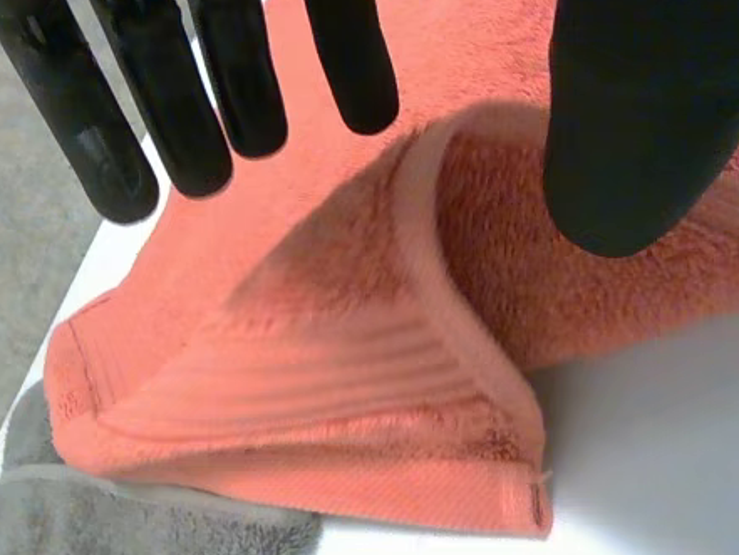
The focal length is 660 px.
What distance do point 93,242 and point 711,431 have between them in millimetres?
592

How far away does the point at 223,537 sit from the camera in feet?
0.674

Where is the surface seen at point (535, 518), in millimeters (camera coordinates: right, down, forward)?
(37, 54, 156)

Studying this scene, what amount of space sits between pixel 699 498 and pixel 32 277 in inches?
23.98

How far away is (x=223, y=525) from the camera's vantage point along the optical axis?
8.14 inches

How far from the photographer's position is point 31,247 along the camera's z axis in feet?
1.971

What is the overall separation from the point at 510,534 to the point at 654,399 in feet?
0.148

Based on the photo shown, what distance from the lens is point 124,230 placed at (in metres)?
0.543

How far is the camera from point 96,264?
1.887 feet

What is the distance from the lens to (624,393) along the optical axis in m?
0.156

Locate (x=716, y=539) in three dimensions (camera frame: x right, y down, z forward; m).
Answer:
(0.065, 0.049, 0.132)

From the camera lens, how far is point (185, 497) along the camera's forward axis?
0.731 feet

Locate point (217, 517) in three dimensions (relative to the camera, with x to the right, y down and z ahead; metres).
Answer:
(-0.048, 0.076, 0.209)

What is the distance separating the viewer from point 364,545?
0.187 m

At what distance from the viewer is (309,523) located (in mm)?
201
